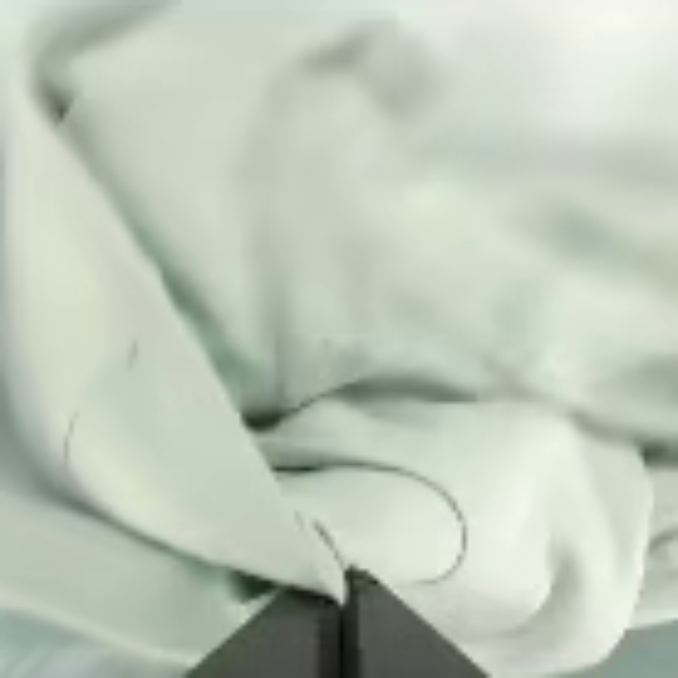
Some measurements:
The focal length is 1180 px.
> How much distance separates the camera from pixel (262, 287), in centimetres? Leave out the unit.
34.9
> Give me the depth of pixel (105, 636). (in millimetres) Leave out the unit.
341
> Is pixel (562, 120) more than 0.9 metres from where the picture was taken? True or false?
false
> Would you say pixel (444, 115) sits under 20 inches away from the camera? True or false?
true
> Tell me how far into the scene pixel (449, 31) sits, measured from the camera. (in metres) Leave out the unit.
0.355
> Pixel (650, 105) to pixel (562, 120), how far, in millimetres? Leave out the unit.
41
